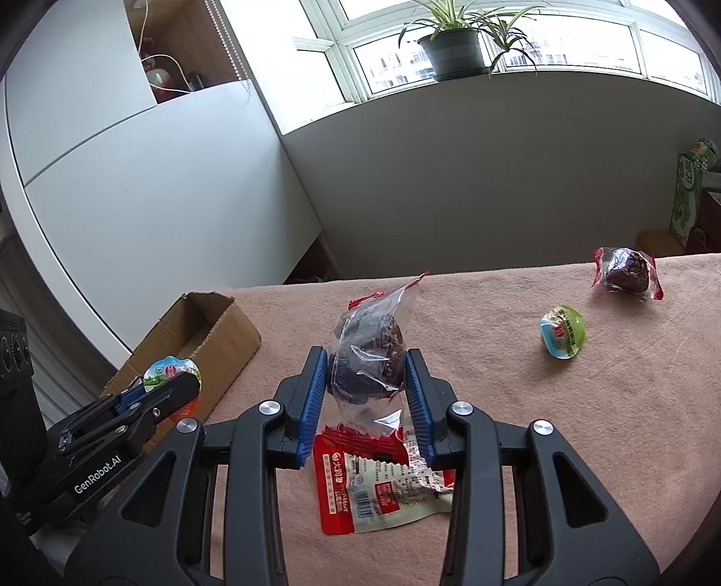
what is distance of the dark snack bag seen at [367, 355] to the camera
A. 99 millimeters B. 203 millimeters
A
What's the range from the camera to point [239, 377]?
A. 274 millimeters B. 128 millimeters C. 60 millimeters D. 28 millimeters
A
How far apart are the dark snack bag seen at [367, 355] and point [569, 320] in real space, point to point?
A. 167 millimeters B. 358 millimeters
A
